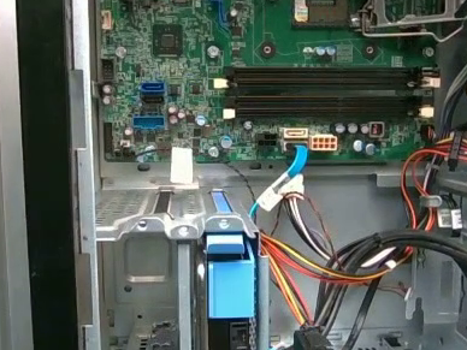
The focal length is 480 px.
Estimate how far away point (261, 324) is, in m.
0.227
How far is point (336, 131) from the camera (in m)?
0.347
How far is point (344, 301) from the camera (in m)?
0.377
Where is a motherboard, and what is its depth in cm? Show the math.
Location: (273, 3)
Edge pixels: (100, 18), (445, 18)
Span in the image = 445 - 100 = 345 px
True span ≈ 23.6 cm
Depth = focal length × true span / span in the image = 480 × 23.6 / 345 = 32.8 cm
